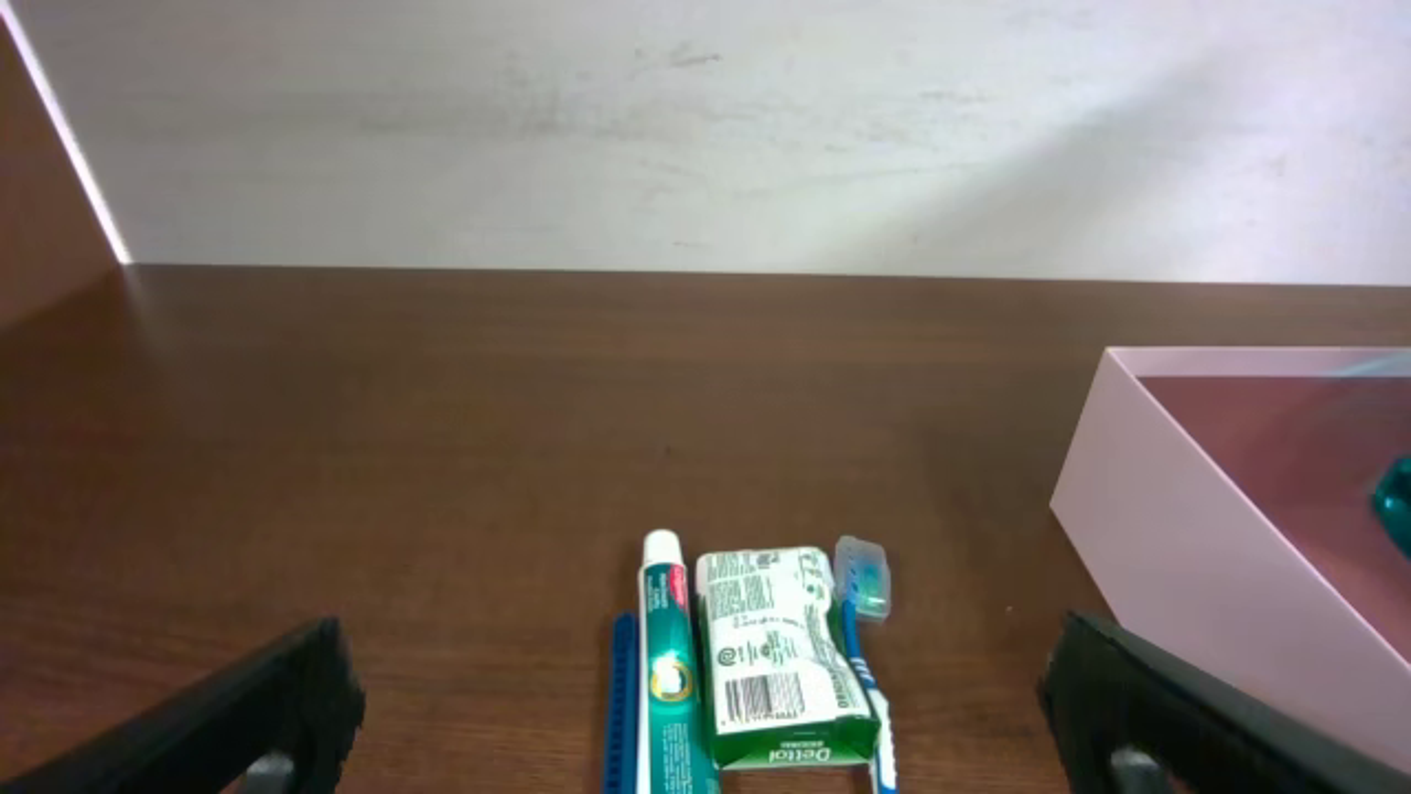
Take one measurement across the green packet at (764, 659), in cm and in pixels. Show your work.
Real size ≈ 5.0 cm
Endpoints: (703, 664), (842, 654)
Size in pixels = √((842 - 703)² + (664 - 654)²) = 139 px
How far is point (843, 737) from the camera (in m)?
0.24
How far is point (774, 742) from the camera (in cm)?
23.4
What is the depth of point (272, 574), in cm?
32.7
